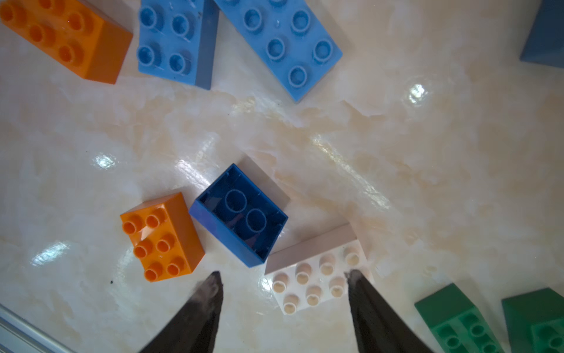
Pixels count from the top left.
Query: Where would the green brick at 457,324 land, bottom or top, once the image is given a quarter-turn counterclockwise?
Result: Top
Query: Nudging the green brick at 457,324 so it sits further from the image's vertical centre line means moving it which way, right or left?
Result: Right
